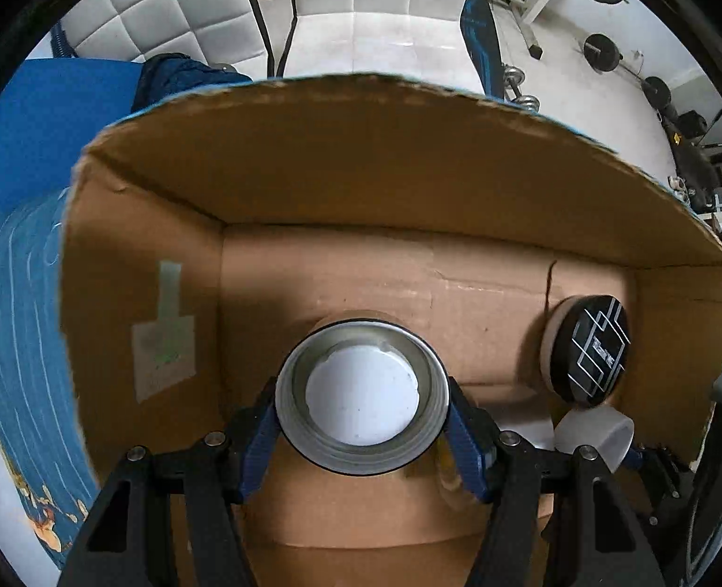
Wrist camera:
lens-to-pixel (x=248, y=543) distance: 14.9 cm
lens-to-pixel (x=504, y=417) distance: 11.0 cm
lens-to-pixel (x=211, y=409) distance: 13.3 cm
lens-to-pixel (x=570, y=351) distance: 12.7 cm
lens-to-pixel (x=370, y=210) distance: 12.0 cm
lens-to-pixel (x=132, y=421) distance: 7.1 cm
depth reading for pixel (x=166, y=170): 6.9 cm
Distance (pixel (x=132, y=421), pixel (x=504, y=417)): 15.1 cm
